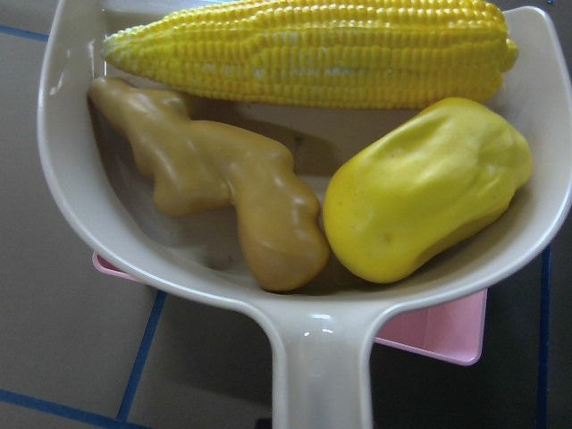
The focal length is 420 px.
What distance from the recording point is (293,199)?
0.157 m

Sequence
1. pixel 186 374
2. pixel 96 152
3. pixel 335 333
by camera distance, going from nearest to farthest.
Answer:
1. pixel 335 333
2. pixel 96 152
3. pixel 186 374

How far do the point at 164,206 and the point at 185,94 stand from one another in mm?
53

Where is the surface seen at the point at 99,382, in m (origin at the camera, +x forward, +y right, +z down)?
(0.403, -0.181, 0.160)

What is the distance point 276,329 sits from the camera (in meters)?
0.126

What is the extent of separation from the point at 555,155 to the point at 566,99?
0.027m

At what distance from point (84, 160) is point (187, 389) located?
0.989 feet

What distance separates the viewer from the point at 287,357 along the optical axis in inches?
4.76

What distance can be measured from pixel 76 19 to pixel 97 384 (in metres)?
0.342

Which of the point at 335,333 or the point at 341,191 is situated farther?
the point at 341,191

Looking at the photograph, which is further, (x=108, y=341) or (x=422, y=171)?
(x=108, y=341)

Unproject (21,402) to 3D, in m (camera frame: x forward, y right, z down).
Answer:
(0.393, -0.253, 0.177)

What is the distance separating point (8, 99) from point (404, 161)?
516 millimetres

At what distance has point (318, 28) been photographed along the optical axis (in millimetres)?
169

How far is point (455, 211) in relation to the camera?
155 mm

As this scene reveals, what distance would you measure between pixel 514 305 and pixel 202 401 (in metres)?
0.341

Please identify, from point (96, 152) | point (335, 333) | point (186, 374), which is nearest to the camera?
point (335, 333)

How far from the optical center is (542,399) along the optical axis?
41.9 cm

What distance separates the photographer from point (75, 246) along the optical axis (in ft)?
1.452

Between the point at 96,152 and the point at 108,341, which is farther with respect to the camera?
the point at 108,341

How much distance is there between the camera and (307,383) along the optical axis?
117 millimetres

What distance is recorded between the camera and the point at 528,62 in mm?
197

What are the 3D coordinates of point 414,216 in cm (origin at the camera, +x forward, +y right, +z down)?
(15.4, 4.7, 0.0)
